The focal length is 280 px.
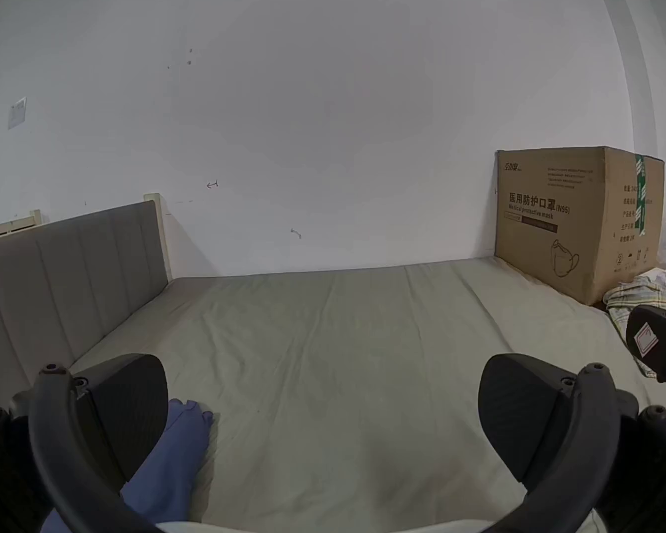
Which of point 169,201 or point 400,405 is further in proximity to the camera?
point 169,201

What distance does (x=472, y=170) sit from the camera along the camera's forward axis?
110.1 centimetres

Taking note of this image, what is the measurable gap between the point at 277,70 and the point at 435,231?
939 millimetres

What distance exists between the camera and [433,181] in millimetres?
1107

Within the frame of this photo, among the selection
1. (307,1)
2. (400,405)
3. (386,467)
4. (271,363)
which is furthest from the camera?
(307,1)

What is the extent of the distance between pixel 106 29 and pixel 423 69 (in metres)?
1.55

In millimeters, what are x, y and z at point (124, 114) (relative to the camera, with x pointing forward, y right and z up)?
(897, -931, 642)

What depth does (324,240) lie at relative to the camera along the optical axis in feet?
3.77

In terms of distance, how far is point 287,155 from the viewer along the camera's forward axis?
40.54 inches

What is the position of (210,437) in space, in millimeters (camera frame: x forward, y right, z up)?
(393, -197, -292)

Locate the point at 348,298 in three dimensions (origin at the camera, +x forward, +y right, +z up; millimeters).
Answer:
(904, 50, -104)

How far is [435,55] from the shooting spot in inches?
36.37

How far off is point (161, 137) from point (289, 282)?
81.7 centimetres

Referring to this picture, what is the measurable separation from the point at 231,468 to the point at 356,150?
1063 millimetres

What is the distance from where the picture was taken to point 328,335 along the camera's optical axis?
0.71m

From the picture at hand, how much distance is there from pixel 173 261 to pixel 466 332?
1.15 m

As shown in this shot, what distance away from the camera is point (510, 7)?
81.1cm

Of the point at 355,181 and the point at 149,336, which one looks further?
the point at 355,181

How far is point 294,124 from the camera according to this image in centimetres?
99.3

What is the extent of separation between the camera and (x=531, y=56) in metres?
0.91

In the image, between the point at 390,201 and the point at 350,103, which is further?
the point at 390,201

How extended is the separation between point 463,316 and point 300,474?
23.19 inches

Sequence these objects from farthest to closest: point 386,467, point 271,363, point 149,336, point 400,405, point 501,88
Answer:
point 501,88 → point 149,336 → point 271,363 → point 400,405 → point 386,467
